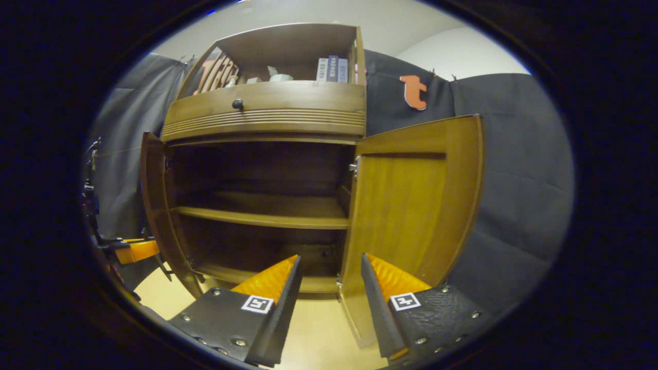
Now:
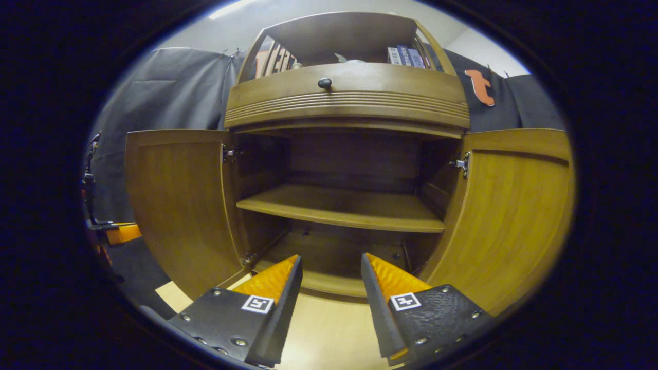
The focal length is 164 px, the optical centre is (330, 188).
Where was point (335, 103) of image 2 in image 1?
[246, 120]
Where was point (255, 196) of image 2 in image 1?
[191, 202]
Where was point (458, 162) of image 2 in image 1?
[351, 166]
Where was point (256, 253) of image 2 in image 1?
[197, 256]
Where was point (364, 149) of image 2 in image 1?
[286, 156]
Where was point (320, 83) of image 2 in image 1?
[233, 104]
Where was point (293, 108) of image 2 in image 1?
[213, 126]
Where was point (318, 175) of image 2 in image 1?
[246, 181]
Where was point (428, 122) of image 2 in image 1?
[322, 133]
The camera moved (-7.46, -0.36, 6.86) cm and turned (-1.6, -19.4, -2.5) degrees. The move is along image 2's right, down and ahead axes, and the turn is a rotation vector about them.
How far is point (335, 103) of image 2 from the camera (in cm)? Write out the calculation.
Same point in image 1: (246, 120)
Lens distortion: too large to triangulate
Depth by eye ≈ 25.6 cm
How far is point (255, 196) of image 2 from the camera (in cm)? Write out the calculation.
Same point in image 1: (191, 202)
Lens distortion: too large to triangulate
Depth by eye ≈ 45.1 cm
